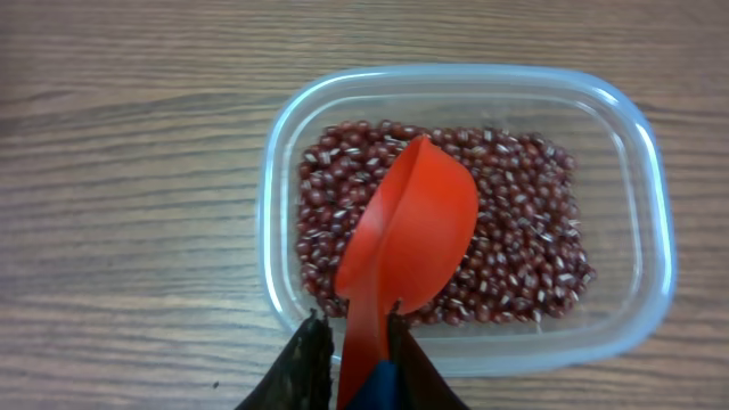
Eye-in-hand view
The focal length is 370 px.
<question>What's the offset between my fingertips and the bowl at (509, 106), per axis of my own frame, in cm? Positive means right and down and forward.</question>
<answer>(+8.8, -3.2, +15.6)</answer>
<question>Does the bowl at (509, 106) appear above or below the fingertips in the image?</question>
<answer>above</answer>
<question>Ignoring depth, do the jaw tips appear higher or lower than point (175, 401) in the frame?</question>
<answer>higher</answer>
